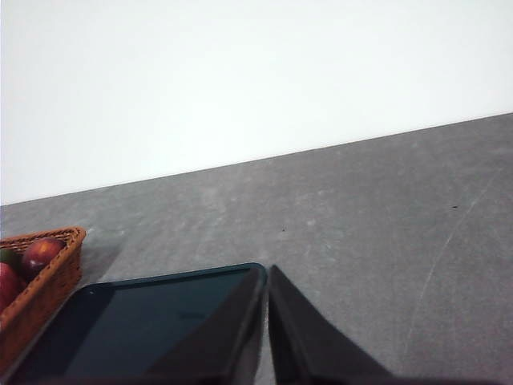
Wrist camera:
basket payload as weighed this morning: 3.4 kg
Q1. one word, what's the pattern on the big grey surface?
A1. Speckled

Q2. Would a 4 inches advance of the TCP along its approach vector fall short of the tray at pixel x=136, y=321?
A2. yes

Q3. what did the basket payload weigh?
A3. 3.4 kg

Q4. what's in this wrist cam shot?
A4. A grey speckled surface against a white background, with a dark shallow tray-like object and part of a brown basket holding round reddish items at the left, and black gripper parts at the bottom edge.

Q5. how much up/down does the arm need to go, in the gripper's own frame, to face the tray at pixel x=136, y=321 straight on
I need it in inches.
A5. 8.6 inches down

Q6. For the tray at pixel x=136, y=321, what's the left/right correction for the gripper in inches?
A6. 5.7 inches left

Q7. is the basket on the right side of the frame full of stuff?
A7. The basket is on the left side, not the right, and it has round reddish items in it.

